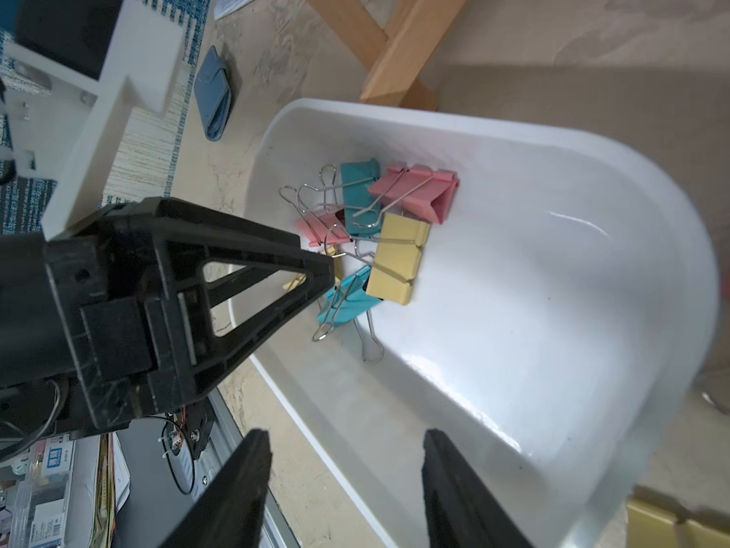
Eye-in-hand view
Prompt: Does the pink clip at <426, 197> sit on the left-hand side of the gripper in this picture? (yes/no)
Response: No

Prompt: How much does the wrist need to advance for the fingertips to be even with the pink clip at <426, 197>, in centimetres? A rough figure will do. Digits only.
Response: 12

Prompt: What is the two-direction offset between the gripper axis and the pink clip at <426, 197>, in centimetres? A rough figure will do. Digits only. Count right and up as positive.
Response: 5, 4

